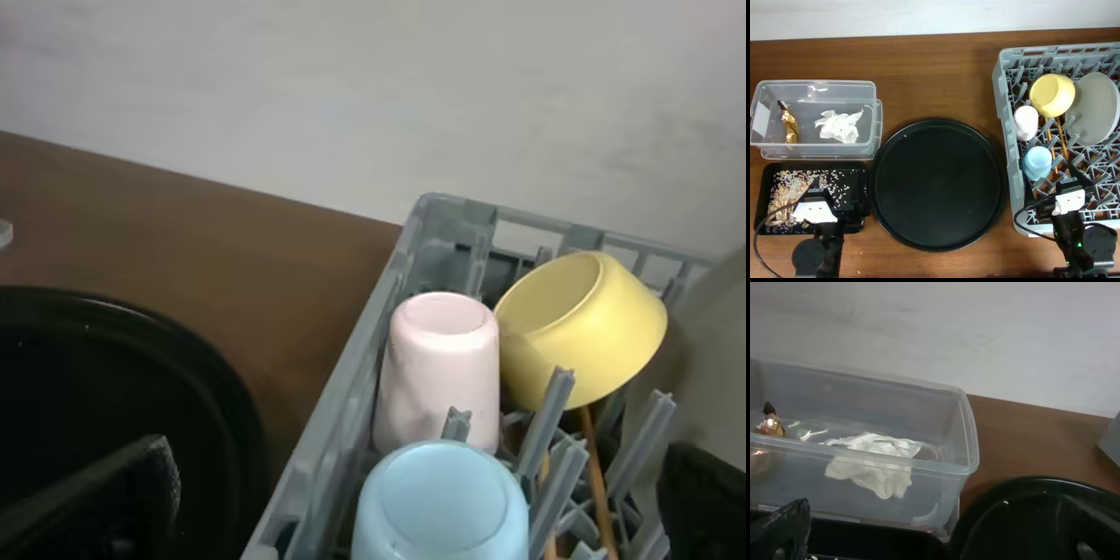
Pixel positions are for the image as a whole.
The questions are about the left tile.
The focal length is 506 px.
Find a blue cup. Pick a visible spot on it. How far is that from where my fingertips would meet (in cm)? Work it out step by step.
Where the fingertips would meet: pixel (414, 463), depth: about 9.5 cm
Blue cup: pixel (436, 506), depth: about 16.6 cm
Ahead = object depth - fingertip depth = 16.6 - 9.5 = 7.1 cm
Right of the fingertips: about 0.7 cm
Down from the fingertips: about 4.0 cm
Total distance = sqrt(ahead^2 + right^2 + down^2) = sqrt(7.1^2 + 0.7^2 + 4.0^2) = 8.2 cm
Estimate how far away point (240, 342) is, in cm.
38.6
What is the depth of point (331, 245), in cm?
56.3
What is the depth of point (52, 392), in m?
0.308
